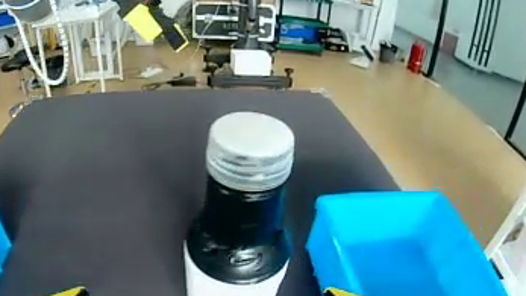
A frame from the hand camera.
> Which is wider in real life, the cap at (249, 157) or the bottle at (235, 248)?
the bottle
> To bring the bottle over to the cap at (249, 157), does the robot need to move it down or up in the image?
up
